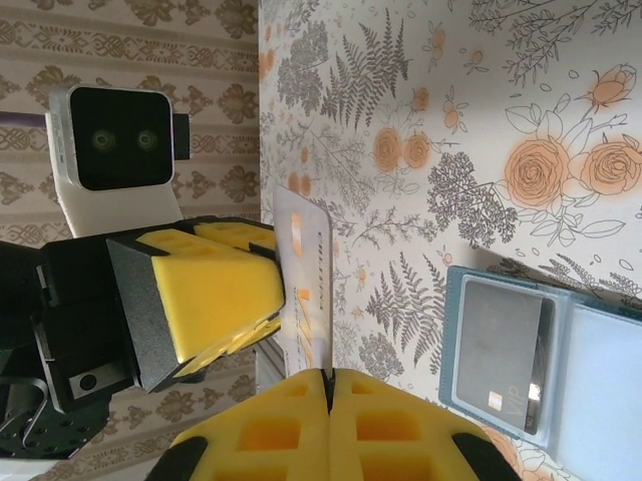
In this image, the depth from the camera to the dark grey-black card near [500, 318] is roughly 24.4 centimeters.
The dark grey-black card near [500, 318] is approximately 5.1 centimeters in width.
